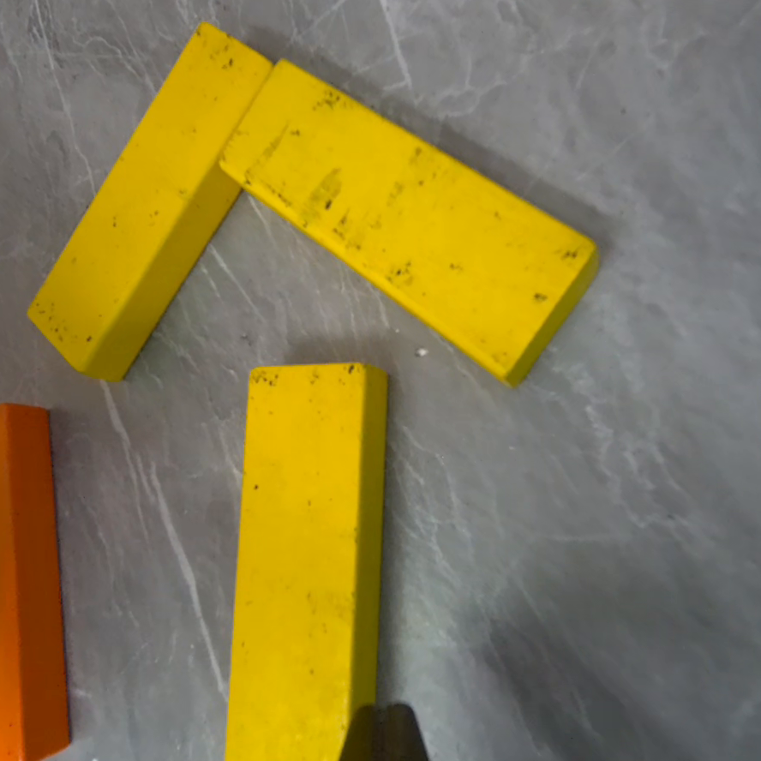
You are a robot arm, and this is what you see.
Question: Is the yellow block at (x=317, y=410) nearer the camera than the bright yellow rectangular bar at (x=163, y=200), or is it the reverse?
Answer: Going with the yellow block.

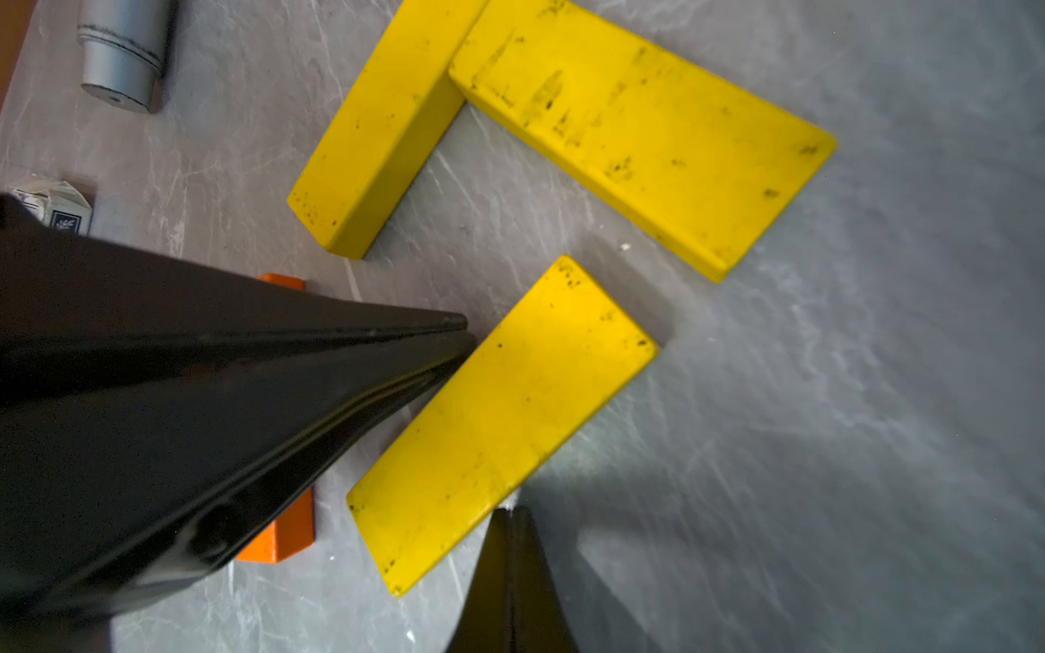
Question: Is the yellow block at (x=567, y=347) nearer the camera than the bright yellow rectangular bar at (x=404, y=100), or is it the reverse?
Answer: Going with the yellow block.

